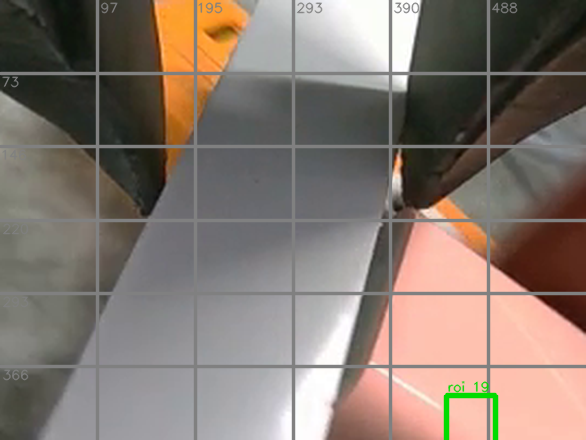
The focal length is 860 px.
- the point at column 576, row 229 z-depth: 6 in
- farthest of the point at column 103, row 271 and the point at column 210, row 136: The point at column 103, row 271
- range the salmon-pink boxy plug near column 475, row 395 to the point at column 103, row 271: 4 in
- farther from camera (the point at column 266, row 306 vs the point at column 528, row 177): The point at column 528, row 177
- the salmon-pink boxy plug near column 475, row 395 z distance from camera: 5 in
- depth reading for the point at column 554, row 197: 6 in
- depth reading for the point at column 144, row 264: 4 in
